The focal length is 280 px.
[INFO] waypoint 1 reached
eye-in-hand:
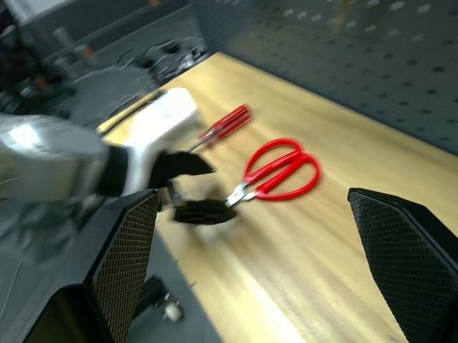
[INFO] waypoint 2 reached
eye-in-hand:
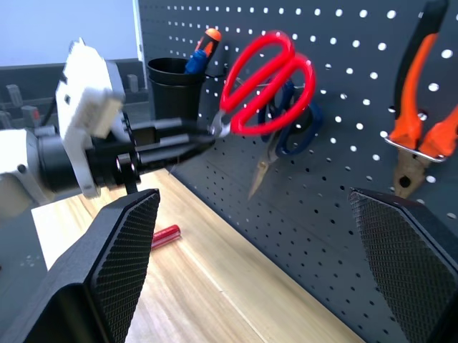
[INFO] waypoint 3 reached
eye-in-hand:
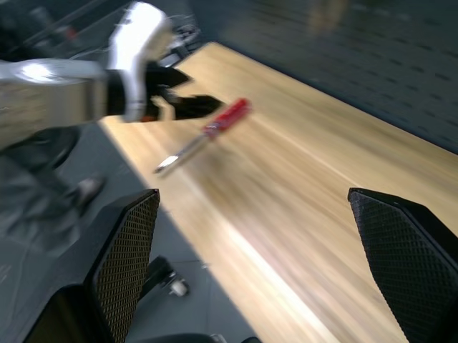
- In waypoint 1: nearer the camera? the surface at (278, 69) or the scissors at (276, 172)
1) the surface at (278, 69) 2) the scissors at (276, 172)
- 2
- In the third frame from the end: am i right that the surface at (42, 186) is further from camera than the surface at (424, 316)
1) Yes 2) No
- 1
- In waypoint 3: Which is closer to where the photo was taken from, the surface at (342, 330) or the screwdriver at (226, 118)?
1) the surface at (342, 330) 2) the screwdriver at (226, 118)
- 1
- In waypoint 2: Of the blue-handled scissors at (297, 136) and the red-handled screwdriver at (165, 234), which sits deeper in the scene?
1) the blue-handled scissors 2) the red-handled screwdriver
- 2
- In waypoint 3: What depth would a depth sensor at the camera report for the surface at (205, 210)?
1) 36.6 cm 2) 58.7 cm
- 1
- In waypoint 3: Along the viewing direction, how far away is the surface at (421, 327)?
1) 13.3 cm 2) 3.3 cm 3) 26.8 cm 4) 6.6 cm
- 4
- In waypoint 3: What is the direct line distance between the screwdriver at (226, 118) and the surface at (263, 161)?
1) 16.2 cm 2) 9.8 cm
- 2
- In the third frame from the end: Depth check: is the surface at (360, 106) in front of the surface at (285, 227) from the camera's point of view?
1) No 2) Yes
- 1
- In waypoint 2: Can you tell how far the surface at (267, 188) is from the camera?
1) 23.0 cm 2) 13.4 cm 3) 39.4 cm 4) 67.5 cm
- 3
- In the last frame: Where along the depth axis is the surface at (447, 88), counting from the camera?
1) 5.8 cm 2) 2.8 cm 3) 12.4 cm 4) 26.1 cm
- 4
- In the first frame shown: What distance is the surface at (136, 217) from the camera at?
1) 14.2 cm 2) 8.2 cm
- 2
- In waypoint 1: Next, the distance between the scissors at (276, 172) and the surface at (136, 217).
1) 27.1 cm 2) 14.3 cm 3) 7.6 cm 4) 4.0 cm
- 1
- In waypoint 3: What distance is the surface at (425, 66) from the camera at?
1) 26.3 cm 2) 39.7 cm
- 1
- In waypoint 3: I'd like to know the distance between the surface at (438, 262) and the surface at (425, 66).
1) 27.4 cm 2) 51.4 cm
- 1
